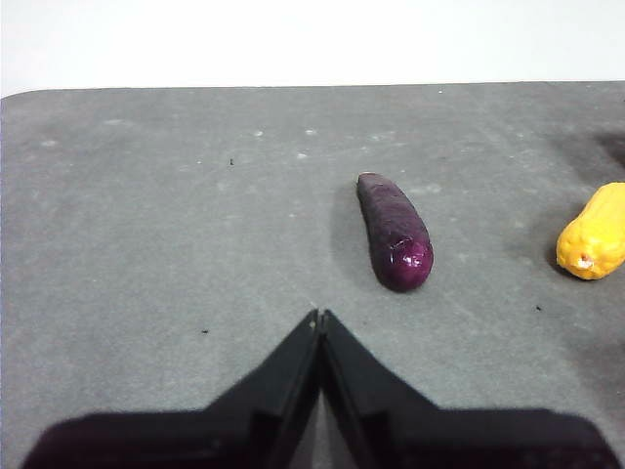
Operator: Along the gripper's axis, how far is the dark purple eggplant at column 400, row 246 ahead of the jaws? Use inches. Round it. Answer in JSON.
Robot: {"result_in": 6}
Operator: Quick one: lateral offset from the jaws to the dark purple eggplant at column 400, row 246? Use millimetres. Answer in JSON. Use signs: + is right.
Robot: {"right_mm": 55}
